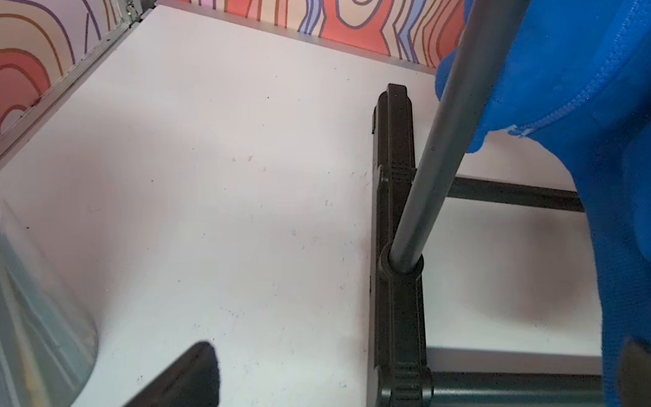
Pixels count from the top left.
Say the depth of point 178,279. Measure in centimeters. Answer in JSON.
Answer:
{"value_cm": 34.0}
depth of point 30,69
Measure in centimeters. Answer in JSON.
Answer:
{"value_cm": 46.2}
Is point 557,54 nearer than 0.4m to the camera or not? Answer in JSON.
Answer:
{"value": true}
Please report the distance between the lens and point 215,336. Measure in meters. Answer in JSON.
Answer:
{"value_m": 0.320}
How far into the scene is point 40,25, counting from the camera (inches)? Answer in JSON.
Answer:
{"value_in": 17.9}
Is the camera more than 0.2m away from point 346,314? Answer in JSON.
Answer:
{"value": true}
